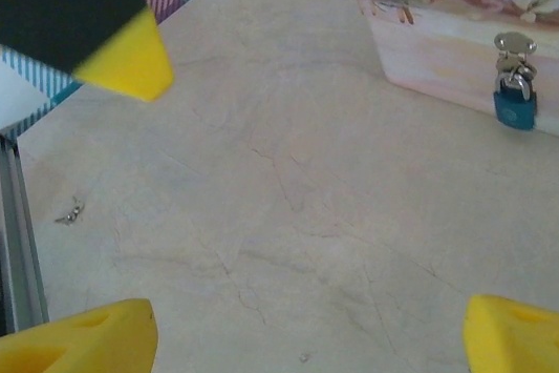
- Looking at this frame, how far are the fingertips from the key @ (69, 215)? In millimeters, please. Just the number.
= 411
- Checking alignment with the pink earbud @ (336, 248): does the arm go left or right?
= not found
- Need the left-right offset of the padlock @ (515, 98) wrt the fingertips. In millimeters, please.
= 129 to the right
